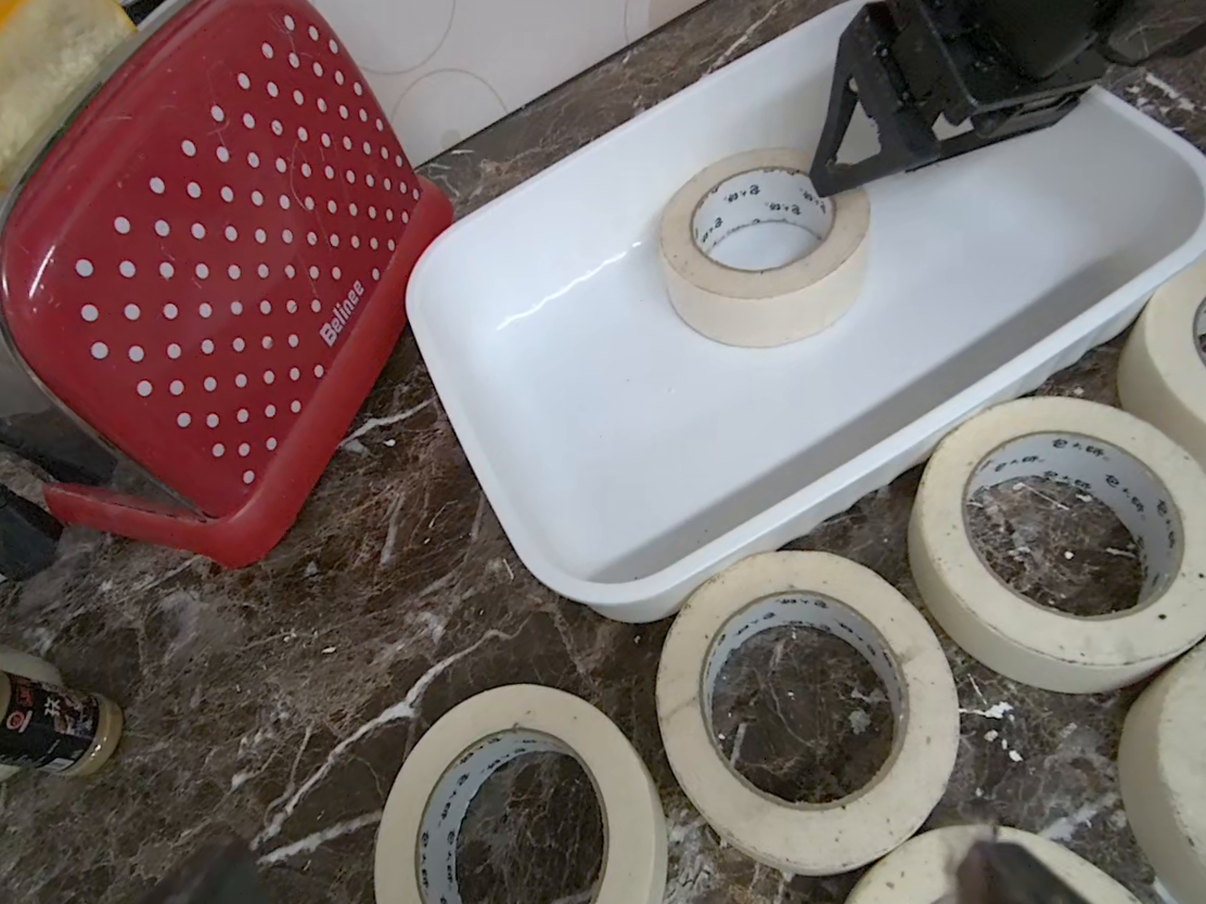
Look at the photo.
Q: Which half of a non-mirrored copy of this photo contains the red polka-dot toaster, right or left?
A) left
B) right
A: A
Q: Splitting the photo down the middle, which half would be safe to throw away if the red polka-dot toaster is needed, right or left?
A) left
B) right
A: B
